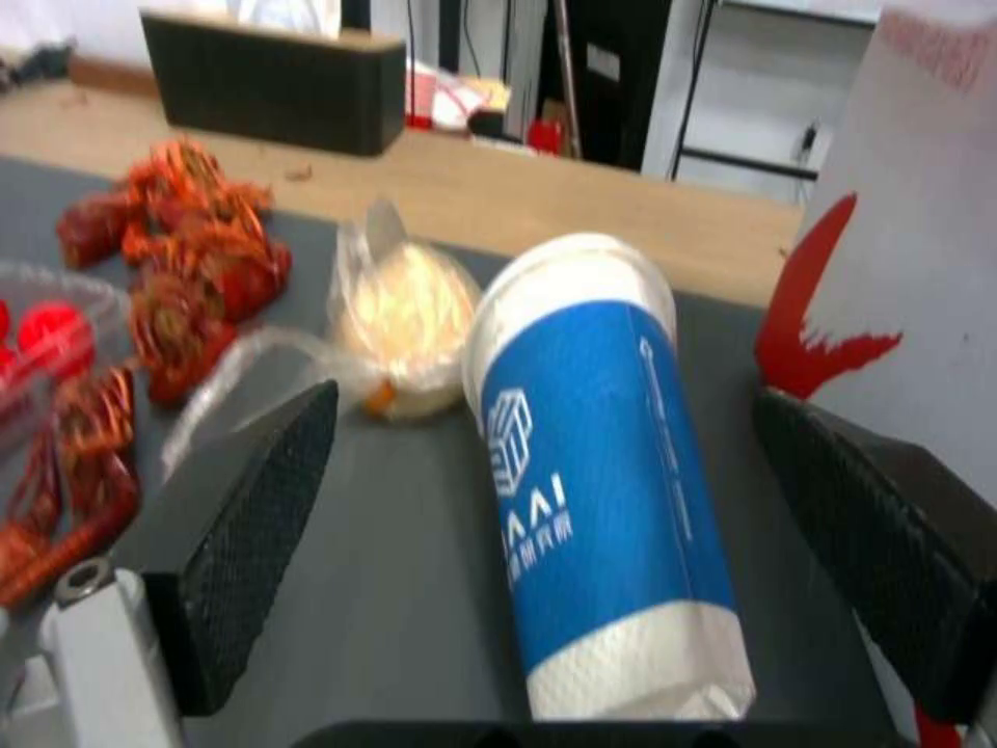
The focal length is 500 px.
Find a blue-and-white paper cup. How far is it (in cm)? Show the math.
Position in the image: (597, 468)
Edges: (497, 509), (702, 467)
Size in pixels = √((702 − 497)² + (509 − 467)²) = 209 px
Real size ≈ 6.8 cm
Distance from the camera = focal length × real size / size in pixels = 500 × 6.8 / 209 = 16.3 cm
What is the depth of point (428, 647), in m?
0.18
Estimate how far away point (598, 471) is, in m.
0.15
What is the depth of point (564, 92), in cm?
231.6
